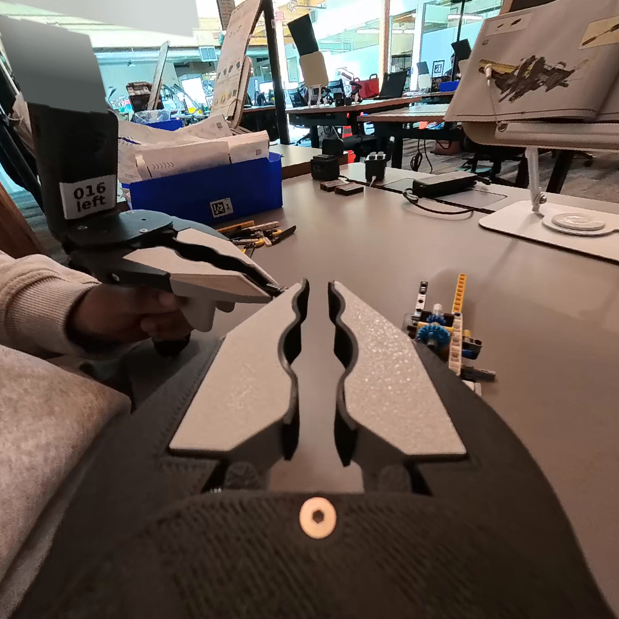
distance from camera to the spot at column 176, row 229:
248 mm.
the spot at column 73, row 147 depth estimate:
197 mm.
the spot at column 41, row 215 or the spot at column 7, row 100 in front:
The spot at column 7, row 100.
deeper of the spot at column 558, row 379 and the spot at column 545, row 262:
The spot at column 545, row 262.
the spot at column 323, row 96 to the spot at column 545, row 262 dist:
3111 mm.
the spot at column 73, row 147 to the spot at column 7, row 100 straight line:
610 mm.
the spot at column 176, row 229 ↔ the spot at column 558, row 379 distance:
326 mm.
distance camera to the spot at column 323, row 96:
2800 mm.
